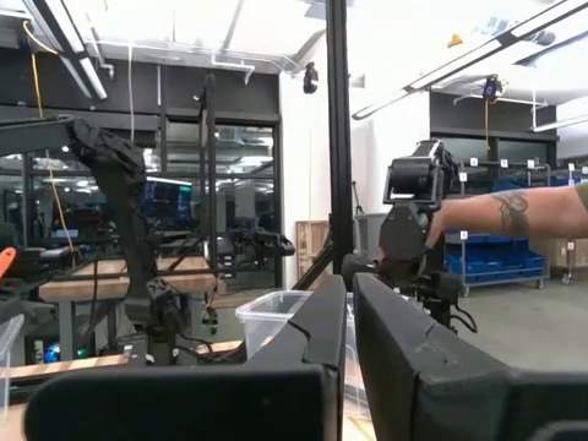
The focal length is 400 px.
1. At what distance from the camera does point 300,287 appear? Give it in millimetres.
794 millimetres
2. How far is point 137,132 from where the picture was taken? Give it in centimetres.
436.7 centimetres
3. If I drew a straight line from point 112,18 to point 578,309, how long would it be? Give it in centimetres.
526.7 centimetres
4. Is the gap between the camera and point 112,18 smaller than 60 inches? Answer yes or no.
No
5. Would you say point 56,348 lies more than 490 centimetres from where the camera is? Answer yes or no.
No
